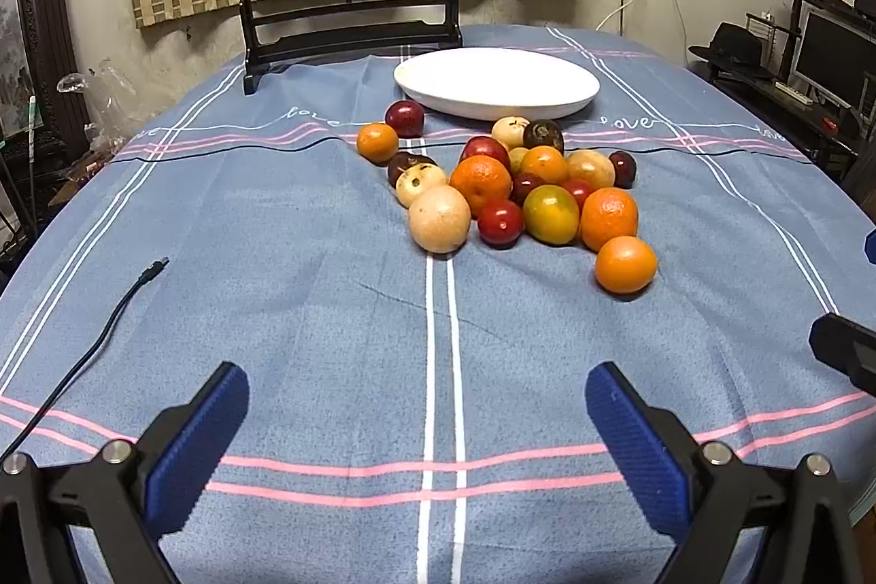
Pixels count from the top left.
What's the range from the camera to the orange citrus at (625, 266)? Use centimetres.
That's 22.2 centimetres.

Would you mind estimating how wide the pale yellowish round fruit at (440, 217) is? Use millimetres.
Best guess: 41 millimetres.

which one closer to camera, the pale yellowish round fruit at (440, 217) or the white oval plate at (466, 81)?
The pale yellowish round fruit is in front.

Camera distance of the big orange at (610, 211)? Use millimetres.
Looks like 247 millimetres.

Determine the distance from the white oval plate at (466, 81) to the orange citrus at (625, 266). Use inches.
15.5 inches or so.

